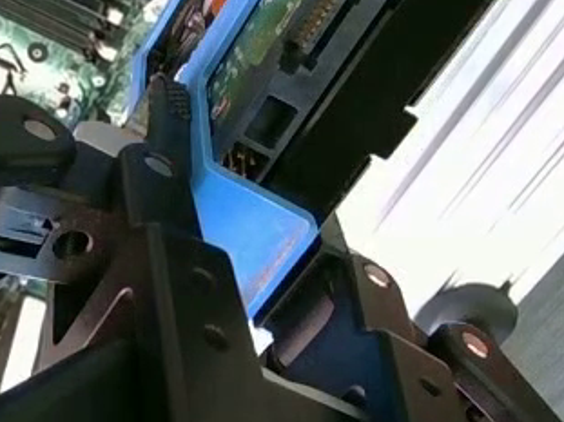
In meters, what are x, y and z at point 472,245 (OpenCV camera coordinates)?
(0.133, 0.024, 0.536)

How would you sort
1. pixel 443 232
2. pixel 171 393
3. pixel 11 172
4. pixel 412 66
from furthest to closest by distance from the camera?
1. pixel 443 232
2. pixel 412 66
3. pixel 11 172
4. pixel 171 393

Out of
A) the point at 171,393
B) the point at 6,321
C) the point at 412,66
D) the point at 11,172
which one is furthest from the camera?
the point at 6,321

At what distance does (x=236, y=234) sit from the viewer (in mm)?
136

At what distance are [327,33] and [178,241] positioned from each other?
0.181 ft

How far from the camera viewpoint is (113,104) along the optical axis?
16.56 inches

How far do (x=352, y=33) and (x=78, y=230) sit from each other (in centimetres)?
6.0

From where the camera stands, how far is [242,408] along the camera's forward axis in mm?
77

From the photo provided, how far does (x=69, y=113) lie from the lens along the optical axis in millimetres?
416

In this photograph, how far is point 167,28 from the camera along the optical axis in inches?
8.93

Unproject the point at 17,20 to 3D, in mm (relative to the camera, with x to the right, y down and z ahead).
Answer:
(-147, -106, 383)

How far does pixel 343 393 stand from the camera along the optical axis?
0.110 metres

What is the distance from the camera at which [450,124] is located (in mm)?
484

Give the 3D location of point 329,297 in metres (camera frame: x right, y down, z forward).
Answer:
(0.008, 0.016, 0.131)

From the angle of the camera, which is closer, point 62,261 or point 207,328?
point 207,328

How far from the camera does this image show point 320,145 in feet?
0.459

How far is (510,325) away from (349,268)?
467 mm

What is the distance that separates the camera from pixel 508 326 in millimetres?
565

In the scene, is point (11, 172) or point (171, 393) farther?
point (11, 172)

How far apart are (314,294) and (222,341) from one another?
53 mm

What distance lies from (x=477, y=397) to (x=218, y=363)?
0.178 feet

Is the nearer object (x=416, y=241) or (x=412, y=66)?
(x=412, y=66)

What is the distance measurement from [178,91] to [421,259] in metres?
0.402
